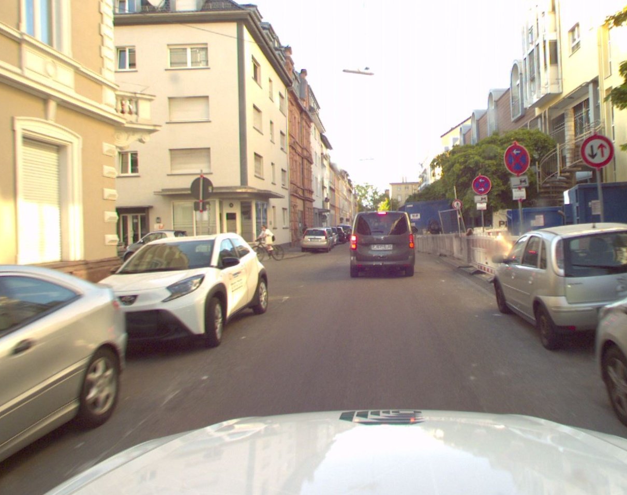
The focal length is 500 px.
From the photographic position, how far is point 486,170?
65.6 feet

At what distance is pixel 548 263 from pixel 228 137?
75.2ft

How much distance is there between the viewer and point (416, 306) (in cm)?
912

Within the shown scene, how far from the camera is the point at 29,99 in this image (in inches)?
393

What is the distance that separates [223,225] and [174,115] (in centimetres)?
626

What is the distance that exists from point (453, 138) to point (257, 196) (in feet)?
131

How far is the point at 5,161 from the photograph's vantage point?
934 cm

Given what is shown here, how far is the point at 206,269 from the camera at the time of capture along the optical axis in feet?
23.5

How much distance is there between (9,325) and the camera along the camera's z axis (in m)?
3.56

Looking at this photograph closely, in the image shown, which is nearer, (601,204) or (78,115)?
(601,204)

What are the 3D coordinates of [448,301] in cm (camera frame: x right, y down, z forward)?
(267, 103, 960)

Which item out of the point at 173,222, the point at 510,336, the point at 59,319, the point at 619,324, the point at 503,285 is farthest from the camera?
the point at 173,222

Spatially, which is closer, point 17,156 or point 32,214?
point 17,156

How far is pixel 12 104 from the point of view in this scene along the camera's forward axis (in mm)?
9557

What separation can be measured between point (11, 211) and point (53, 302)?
21.2 feet

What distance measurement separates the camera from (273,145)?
109 feet

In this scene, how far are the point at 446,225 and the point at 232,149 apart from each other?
11744 mm

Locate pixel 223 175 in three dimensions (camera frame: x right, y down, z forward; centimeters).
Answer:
(-454, -378, 2675)

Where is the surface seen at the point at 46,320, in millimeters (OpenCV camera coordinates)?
(-1858, 503, 3864)

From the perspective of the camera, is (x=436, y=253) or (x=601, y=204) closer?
(x=601, y=204)

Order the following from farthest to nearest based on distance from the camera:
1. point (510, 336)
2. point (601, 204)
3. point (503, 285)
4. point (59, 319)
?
1. point (601, 204)
2. point (503, 285)
3. point (510, 336)
4. point (59, 319)

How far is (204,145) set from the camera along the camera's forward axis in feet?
88.0

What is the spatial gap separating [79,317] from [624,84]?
8.34 m
